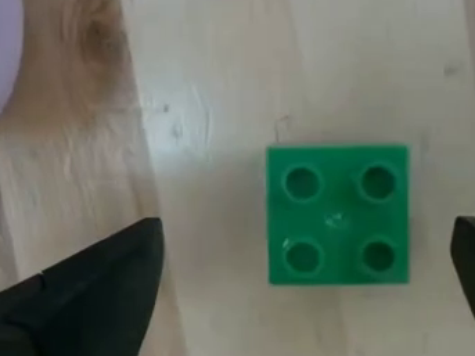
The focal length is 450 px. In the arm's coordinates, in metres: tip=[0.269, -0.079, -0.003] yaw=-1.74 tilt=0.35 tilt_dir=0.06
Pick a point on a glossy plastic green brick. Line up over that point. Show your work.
Glossy plastic green brick: at (337, 215)
Going straight down, the gripper lands at: (315, 239)
Offset right in the image ≈ 0.005 m
Offset up in the image ≈ 0.007 m
Image right, in the arm's axes = (cos(yaw), sin(yaw)) = (cos(-1.74), sin(-1.74)) = (-0.168, -0.986)
Image up, in the arm's axes = (-sin(yaw), cos(yaw)) = (0.986, -0.168)
Move = offset right · image right + offset up · image up = 0.005 · (-0.168, -0.986) + 0.007 · (0.986, -0.168) = (0.006, -0.006) m
New position = tip + move = (0.269, -0.079) + (0.006, -0.006) = (0.275, -0.085) m
Distance to move = √(0.006² + (-0.006)²) = 0.008 m
Lined up before moving (within 0.02 m)? 0.008 < 0.02, so yes
